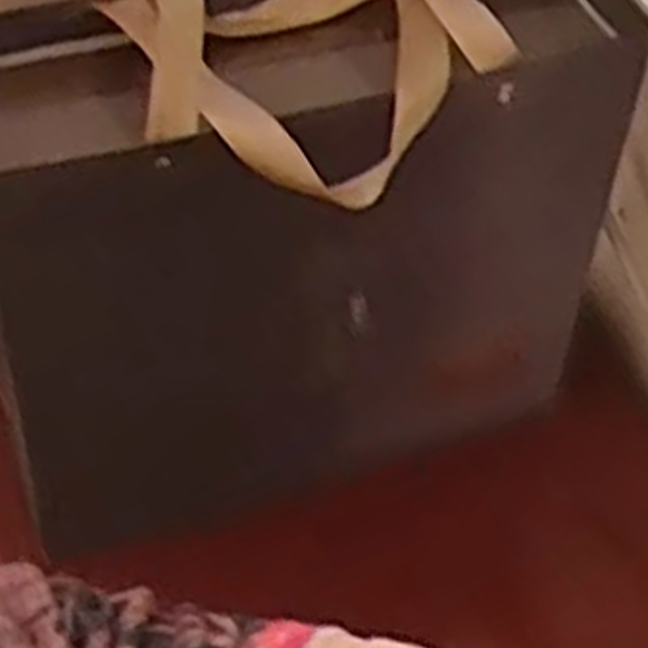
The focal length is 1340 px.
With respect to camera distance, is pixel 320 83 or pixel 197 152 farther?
pixel 320 83

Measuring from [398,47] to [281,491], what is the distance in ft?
1.174

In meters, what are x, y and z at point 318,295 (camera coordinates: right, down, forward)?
(-0.003, -0.016, 0.756)

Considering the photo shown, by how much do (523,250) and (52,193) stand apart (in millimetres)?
288

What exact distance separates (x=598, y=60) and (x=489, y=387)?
26.2 centimetres

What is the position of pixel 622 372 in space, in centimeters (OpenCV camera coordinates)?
(22.8, 3.7, 101.3)

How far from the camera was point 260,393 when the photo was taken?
831mm

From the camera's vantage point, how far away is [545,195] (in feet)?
2.456

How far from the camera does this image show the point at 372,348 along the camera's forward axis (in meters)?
0.811

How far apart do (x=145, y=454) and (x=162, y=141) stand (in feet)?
1.026

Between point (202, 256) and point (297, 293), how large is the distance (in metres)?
0.071

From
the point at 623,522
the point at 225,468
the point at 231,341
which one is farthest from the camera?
the point at 623,522

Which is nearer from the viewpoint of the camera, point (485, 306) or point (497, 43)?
point (497, 43)

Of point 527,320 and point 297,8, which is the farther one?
point 527,320

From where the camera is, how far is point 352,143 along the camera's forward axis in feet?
2.063

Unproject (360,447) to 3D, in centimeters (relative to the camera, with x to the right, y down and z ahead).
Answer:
(2.4, 8.2, 89.0)

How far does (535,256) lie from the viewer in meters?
0.787

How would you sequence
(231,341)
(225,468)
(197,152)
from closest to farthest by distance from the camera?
(197,152)
(231,341)
(225,468)

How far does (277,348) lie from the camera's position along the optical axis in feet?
2.605

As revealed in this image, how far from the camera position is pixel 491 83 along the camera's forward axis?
25.64 inches

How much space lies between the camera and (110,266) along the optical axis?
69.5 cm

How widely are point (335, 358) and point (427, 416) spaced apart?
101 mm

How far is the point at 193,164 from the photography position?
62.2 centimetres
